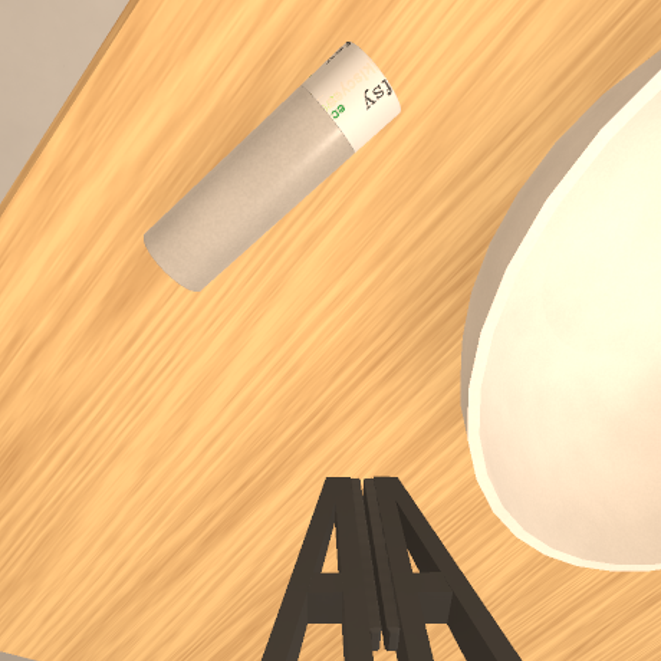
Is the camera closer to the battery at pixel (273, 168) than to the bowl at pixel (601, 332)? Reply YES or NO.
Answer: YES
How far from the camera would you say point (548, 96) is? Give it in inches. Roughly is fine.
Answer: 6
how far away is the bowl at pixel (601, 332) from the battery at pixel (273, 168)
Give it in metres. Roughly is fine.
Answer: 0.14
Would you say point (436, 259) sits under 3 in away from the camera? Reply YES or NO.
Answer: NO
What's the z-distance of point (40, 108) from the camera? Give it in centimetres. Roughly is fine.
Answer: 75
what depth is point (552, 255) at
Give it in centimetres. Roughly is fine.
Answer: 16
